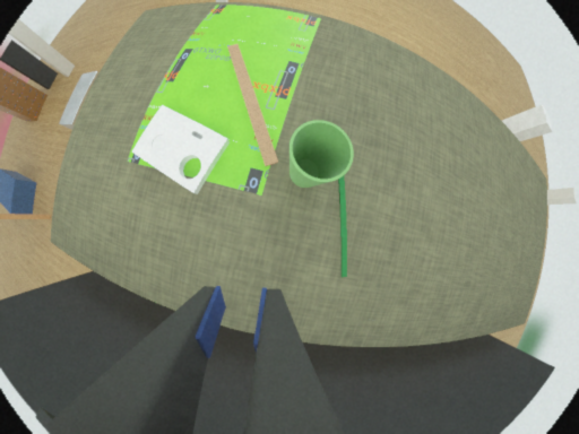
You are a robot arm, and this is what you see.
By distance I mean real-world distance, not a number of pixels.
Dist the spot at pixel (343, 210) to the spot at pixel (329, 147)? around 0.109 m
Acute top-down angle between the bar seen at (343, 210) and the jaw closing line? around 89°
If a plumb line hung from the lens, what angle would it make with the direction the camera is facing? around 5°
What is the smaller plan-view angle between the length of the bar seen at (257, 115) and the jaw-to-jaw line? around 73°
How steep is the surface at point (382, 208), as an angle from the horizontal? around 0°
